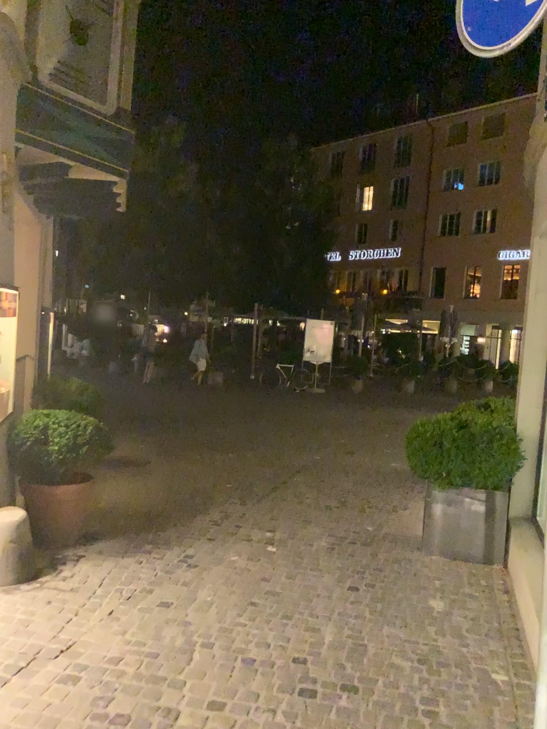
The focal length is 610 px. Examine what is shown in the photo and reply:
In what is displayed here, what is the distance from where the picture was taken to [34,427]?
174 inches

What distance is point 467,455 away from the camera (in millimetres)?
4664

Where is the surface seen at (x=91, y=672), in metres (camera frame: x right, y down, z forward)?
(-0.85, 1.48, 2.85)

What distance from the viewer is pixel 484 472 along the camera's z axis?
14.9ft

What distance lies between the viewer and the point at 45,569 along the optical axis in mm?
4078

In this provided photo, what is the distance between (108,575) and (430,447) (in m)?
2.62

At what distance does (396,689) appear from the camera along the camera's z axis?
2.86m

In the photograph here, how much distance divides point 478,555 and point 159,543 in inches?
97.0

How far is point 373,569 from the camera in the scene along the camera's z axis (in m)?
4.36

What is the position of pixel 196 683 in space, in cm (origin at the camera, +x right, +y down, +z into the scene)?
(-35, 151, 281)

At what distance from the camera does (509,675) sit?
304 centimetres

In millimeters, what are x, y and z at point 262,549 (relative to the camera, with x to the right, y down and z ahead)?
(-79, 1471, 4633)

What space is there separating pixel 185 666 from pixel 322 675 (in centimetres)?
66

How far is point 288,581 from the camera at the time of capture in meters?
4.07

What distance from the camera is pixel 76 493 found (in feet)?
14.9
